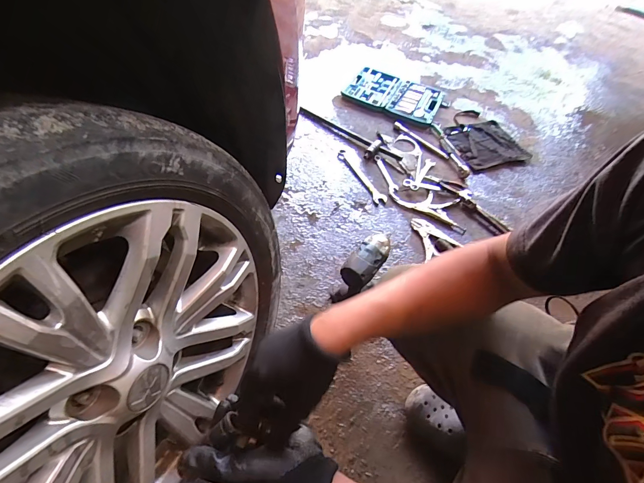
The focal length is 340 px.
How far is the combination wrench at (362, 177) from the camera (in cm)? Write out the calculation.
Opposite edges: (338, 151), (385, 204)
Actual size across the view ≈ 23.9 cm
Size in the image = sqrt((385 - 338)^2 + (204 - 151)^2) = 71 px
Depth = focal length * actual size / size in the image = 340 * 23.9 / 71 = 114.5 cm
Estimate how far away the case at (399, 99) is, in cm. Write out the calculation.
Opposite edges: (349, 82), (438, 110)
Actual size across the view ≈ 38.1 cm
Size in the image = sqrt((438 - 349)^2 + (110 - 82)^2) = 93 px
Depth = focal length * actual size / size in the image = 340 * 38.1 / 93 = 139.3 cm
